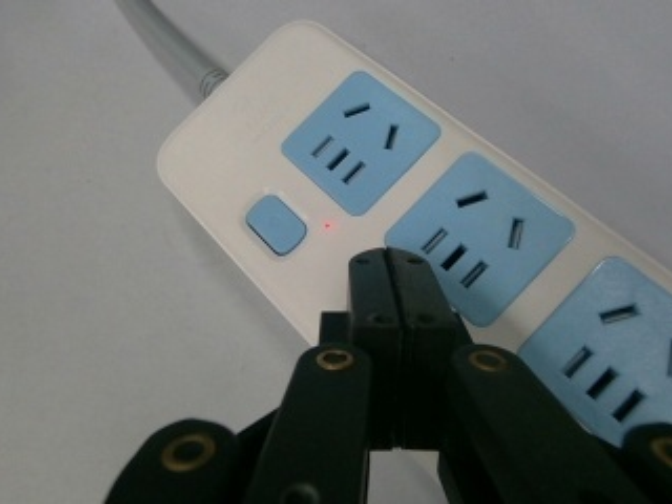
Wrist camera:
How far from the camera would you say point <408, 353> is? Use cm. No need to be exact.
7 cm.
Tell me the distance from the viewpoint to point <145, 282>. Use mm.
165 mm.
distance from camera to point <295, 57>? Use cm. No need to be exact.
14 cm.
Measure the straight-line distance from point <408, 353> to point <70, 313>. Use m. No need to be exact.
0.15 m.
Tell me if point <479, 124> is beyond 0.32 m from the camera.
Nope.
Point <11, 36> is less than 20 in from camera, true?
Yep.
